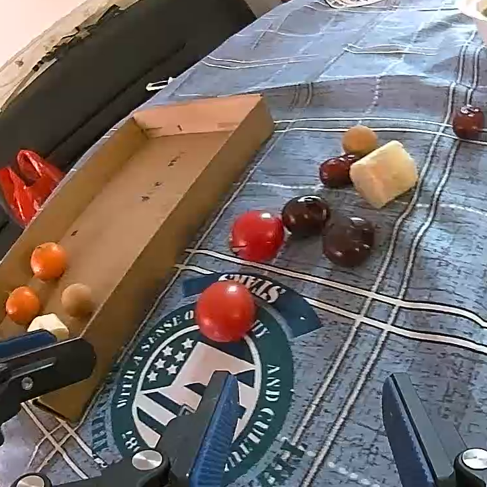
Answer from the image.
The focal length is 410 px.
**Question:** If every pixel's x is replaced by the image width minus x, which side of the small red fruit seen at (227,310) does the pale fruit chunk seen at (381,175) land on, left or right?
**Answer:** left

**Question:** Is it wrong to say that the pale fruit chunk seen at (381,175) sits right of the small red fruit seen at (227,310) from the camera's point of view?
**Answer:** no

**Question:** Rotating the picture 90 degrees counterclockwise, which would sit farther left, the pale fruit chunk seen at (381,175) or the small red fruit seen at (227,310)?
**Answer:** the pale fruit chunk

